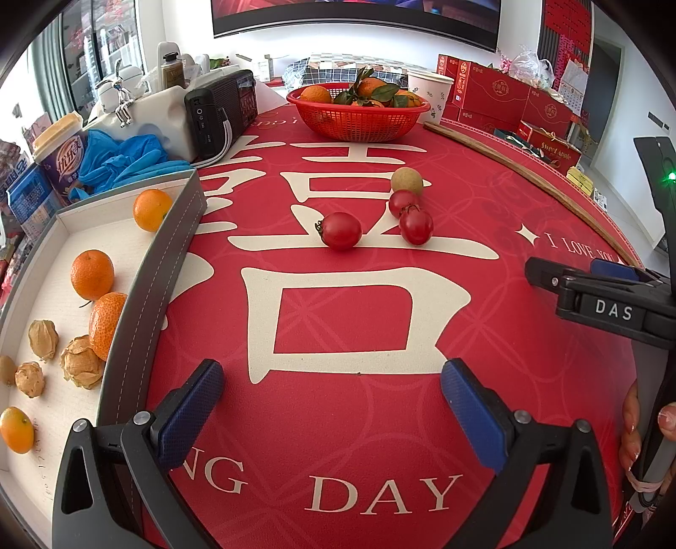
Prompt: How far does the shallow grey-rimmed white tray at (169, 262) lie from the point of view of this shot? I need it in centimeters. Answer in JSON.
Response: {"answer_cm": 13}

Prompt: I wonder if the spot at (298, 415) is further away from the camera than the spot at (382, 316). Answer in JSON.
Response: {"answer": false}

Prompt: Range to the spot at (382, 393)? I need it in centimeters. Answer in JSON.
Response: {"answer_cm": 11}

